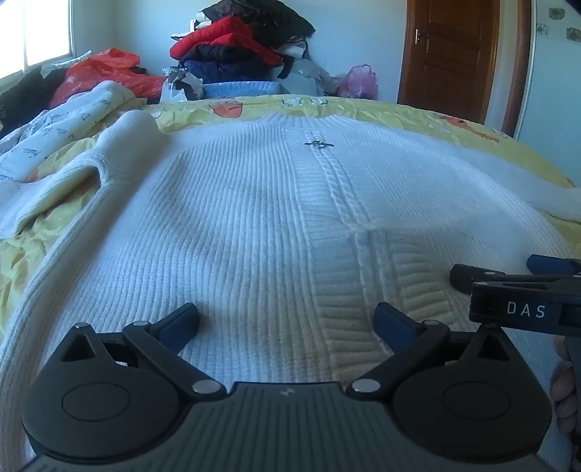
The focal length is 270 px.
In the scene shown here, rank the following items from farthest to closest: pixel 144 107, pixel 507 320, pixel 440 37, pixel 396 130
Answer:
pixel 440 37 → pixel 144 107 → pixel 396 130 → pixel 507 320

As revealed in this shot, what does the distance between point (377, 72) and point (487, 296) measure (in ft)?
7.58

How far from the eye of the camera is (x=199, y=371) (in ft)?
0.22

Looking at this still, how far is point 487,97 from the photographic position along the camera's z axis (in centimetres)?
168.7

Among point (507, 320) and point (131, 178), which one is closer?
point (507, 320)

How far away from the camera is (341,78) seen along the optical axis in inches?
67.46

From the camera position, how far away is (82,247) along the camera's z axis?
163 millimetres

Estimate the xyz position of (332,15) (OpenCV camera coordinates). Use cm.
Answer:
(36.4, -176.1, 156.0)

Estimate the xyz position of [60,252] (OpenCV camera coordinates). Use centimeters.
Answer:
(-15.9, 0.8, 14.2)

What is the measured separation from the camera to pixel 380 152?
32.1 centimetres

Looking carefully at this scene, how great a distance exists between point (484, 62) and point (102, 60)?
2684mm

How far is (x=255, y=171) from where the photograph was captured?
26.7cm

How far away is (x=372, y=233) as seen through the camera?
18.5 cm

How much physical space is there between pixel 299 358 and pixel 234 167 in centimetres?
20.9

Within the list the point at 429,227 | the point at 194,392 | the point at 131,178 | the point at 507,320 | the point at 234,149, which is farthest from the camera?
the point at 234,149

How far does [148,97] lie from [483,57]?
2.55m

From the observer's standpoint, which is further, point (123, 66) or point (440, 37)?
point (440, 37)

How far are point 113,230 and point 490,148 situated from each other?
2.053 ft

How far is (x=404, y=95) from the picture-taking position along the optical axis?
1884 mm

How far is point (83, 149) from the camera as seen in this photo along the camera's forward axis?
1.062 ft

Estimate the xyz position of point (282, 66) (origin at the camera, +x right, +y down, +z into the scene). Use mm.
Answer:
(-21, -1139, 1517)

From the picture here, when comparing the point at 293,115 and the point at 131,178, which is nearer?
the point at 131,178

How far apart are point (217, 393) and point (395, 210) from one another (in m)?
0.21
